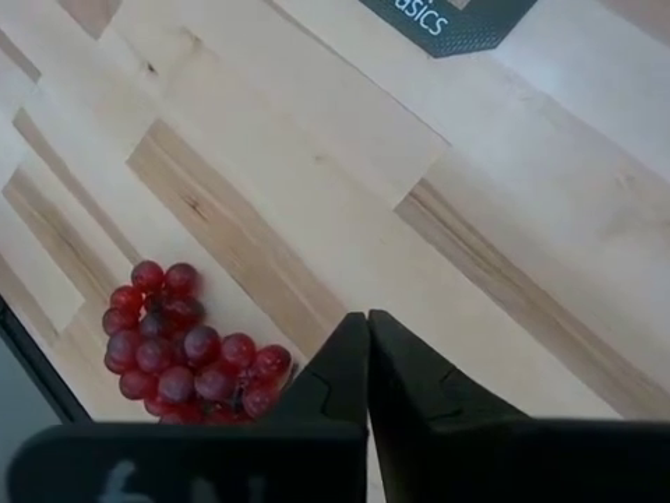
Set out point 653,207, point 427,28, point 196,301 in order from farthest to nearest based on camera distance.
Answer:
point 196,301
point 427,28
point 653,207

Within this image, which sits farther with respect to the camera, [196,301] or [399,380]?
[196,301]

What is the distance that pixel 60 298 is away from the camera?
0.299 m

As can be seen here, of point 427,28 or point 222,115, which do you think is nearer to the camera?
point 427,28

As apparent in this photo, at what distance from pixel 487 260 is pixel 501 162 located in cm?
4.7

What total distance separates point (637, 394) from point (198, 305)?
8.74 inches

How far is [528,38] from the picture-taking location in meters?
0.214

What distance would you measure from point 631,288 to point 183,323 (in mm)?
220

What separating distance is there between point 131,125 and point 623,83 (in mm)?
268

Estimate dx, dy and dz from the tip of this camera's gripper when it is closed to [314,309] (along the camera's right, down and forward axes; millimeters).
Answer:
(-19, 11, 134)

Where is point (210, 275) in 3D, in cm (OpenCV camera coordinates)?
(-7.3, 1.4, 26.3)

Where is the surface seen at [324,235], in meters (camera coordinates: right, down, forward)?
(-0.006, -0.008, 0.243)

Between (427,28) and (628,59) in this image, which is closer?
(628,59)

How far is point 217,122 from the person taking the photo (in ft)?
0.869

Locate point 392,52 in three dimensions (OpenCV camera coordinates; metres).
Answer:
(0.029, -0.102, 0.234)

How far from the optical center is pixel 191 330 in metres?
0.233

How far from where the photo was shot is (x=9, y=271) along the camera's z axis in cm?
31.5

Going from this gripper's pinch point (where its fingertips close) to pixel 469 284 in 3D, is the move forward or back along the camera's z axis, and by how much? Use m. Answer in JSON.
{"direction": "forward", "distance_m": 0.110}

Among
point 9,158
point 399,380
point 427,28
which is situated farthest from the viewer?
point 9,158

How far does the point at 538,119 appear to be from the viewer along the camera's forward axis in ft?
0.697

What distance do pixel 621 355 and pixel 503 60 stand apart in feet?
0.474

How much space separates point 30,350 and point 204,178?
7.10 inches

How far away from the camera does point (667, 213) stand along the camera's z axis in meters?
0.196

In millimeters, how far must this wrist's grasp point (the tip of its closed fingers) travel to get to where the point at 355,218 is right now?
134

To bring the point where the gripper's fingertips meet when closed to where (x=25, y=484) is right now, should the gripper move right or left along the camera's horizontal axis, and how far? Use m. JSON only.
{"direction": "left", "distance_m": 0.032}

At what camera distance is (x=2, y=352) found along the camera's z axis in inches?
12.38

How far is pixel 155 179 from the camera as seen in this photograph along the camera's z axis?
0.910 ft
